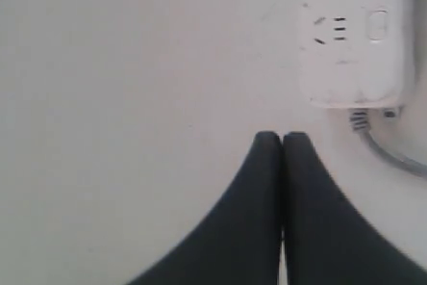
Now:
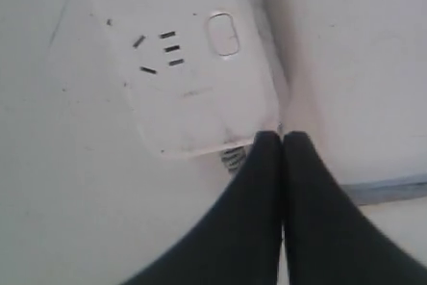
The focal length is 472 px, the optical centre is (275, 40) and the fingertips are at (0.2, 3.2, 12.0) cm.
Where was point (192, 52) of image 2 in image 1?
[352, 33]
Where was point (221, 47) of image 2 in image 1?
[373, 33]
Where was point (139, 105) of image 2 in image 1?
[306, 63]
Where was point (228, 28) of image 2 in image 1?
[382, 21]
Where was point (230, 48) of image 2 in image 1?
[379, 35]
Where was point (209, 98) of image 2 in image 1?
[353, 67]
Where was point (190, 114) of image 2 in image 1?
[337, 76]
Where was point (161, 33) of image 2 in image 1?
[336, 17]
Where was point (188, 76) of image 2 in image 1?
[344, 49]
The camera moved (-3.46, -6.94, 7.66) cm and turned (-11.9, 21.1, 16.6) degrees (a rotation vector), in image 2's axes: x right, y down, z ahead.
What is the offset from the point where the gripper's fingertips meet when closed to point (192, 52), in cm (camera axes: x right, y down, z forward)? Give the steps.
Same point in image 1: (352, 33)
Lens distortion: small
Corrected for the turn = (352, 33) rotated by (11.9, -21.1, -16.6) degrees = (157, -64)
Disparity in y = -64 − 52 = -116 px
Pixels from centre = -64 − 40 = -104 px
Depth = (focal length × move down − pixels from centre × move ahead) / disparity = (472 × (-6.94) − (-104) × 7.66) / (-116) = (-3275.68 − (-796.64)) / (-116) = -2479.04 / (-116) = 21.4 cm
Right of the camera = (x − centre x) × depth / focal length = (192 − 275) × 21.4 / 472 = -3.8 cm
Down from the camera = (y − centre y) × depth / focal length = (52 − 40) × 21.4 / 472 = 0.5 cm
Offset = (right, down, depth) − fingertips = (-3.8, 0.5, 21.4) − (0.2, 3.2, 12.0) = (-4.0, -2.7, 9.4) cm
If I closed now, would that point be between the fingertips? no
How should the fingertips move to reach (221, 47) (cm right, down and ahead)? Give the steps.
Same point in image 1: (373, 33)
Lens distortion: small
Corrected for the turn = (373, 33) rotated by (11.9, -21.1, -16.6) degrees = (178, -69)
Disparity in y = -69 − 47 = -116 px
Pixels from centre = -69 − 40 = -109 px
Depth = (focal length × move down − pixels from centre × move ahead) / disparity = (472 × (-6.94) − (-109) × 7.66) / (-116) = (-3275.68 − (-834.94)) / (-116) = -2440.74 / (-116) = 21.0 cm
Right of the camera = (x − centre x) × depth / focal length = (221 − 275) × 21.0 / 472 = -2.4 cm
Down from the camera = (y − centre y) × depth / focal length = (47 − 40) × 21.0 / 472 = 0.3 cm
Offset = (right, down, depth) − fingertips = (-2.4, 0.3, 21.0) − (0.2, 3.2, 12.0) = (-2.6, -2.9, 9.0) cm
If I closed now, would that point be between the fingertips? no
